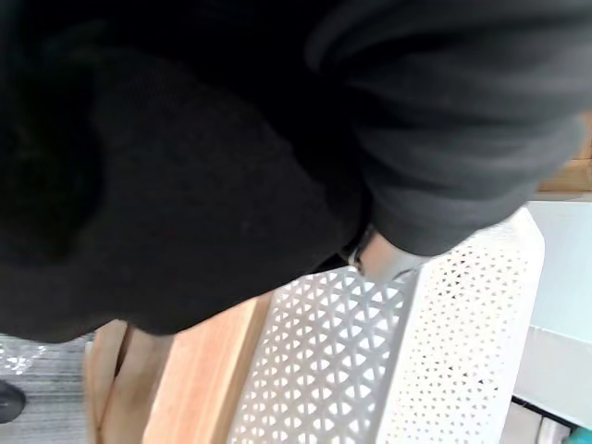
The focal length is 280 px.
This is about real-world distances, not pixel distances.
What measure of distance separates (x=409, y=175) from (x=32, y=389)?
0.767 metres

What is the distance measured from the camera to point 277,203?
7.3 cm

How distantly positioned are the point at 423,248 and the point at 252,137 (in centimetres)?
5.6

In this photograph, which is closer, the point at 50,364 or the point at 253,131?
the point at 253,131

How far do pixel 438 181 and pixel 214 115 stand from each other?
53mm

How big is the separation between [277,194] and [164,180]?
0.027 meters

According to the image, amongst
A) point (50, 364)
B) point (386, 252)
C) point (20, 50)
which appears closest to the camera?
point (20, 50)

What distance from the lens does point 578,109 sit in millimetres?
52

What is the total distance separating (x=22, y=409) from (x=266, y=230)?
0.743 meters

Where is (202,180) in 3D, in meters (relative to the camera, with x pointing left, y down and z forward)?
(0.024, -0.012, 0.067)

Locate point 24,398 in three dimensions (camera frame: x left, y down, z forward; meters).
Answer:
(0.518, 0.310, 0.508)

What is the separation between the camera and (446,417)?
0.919 feet

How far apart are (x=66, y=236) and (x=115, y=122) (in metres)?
0.028

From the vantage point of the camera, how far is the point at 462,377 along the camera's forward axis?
28.0 centimetres

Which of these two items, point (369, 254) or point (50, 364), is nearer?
point (369, 254)

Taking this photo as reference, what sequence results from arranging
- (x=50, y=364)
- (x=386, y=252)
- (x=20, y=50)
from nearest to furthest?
(x=20, y=50), (x=386, y=252), (x=50, y=364)

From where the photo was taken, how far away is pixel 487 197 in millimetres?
67

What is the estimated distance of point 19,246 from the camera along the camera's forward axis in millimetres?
61

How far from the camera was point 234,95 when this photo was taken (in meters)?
0.064

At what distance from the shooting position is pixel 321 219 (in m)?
0.078

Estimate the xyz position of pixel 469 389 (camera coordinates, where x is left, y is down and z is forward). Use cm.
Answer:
(-16.2, 15.6, 27.5)

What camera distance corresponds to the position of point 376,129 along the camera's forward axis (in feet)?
0.209
